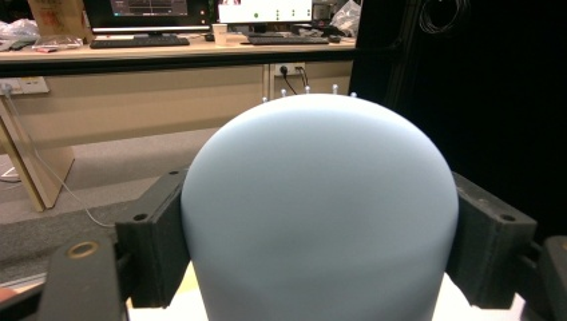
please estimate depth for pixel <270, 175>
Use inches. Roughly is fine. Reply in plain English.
Measured from the camera, pixel <270, 175> is 3 inches away.
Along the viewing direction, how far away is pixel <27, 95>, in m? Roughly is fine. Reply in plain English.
The depth of pixel <27, 95> is 1.23 meters.
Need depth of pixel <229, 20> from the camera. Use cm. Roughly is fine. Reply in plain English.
Pixel <229, 20> is at a depth of 170 centimeters.
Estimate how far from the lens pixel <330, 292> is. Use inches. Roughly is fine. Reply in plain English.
The distance from the camera to pixel <330, 292> is 3 inches.
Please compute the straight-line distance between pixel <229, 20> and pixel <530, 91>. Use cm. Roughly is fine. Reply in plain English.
Going straight from pixel <229, 20> to pixel <530, 91> covers 149 centimeters.
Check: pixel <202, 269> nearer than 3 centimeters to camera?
no
